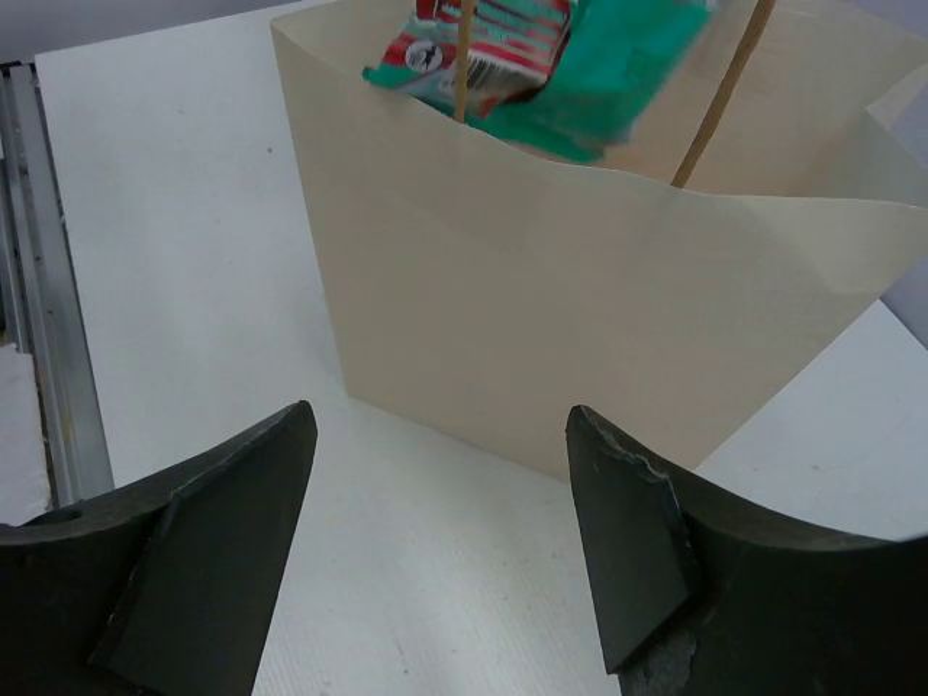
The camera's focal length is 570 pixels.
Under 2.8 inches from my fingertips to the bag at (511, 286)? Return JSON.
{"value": false}
